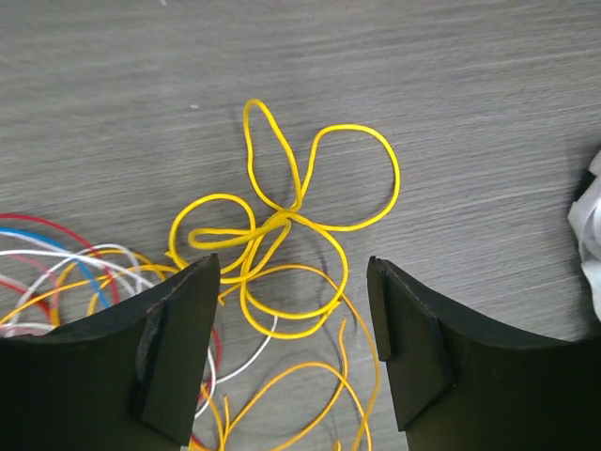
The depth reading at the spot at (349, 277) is 23 centimetres.
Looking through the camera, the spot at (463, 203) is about 24 centimetres away.
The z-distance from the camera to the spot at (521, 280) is 25 centimetres.
